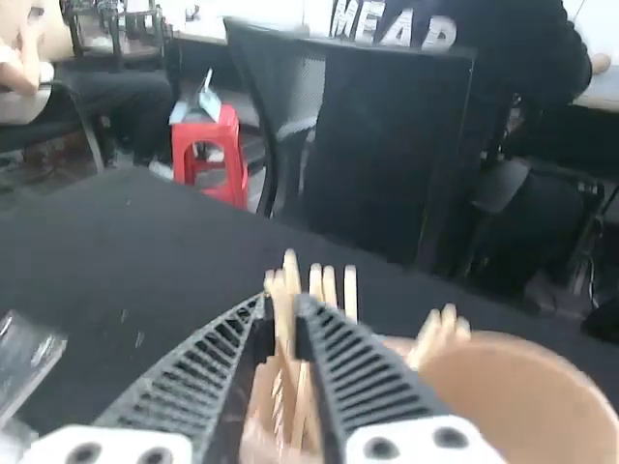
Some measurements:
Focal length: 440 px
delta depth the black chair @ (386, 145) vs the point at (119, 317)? Approx. 0.283 m.
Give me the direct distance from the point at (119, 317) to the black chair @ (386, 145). Approx. 0.463 m.
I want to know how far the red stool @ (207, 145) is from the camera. Approx. 1.487 m.
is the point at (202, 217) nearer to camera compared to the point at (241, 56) Yep.
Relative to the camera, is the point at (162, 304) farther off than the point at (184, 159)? Nope.
